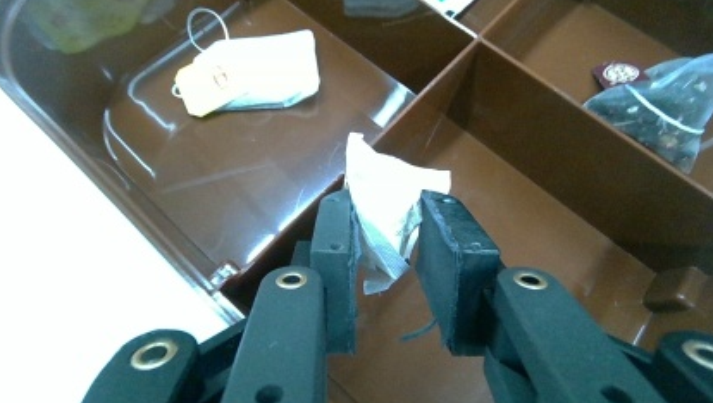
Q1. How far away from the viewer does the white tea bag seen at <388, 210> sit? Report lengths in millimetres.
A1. 98

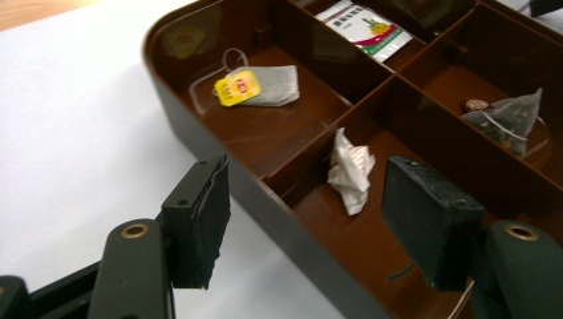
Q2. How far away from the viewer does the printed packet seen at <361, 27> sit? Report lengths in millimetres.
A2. 278

